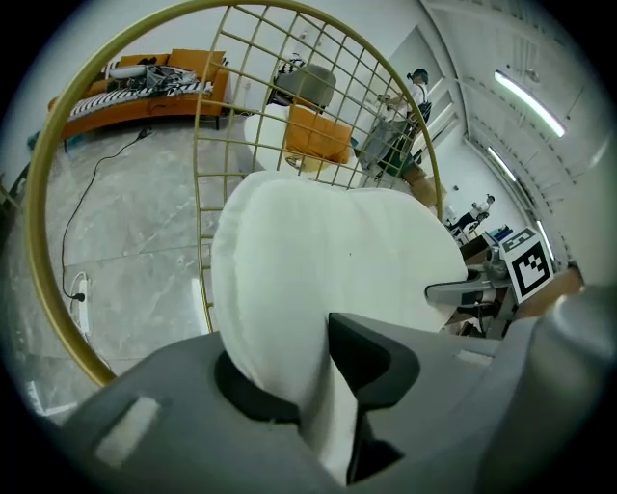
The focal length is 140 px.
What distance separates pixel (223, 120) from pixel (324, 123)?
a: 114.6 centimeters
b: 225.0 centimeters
a
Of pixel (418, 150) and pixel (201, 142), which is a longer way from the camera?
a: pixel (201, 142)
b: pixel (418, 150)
b
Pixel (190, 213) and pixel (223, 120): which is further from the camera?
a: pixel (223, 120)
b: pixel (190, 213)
a
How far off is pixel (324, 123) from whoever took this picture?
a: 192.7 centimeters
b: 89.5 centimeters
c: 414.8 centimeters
b
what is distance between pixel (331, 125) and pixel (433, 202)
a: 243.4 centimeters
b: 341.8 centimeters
b
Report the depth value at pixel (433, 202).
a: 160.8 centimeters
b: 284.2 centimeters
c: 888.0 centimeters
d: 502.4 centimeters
b
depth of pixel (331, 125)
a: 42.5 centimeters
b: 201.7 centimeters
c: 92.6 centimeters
c
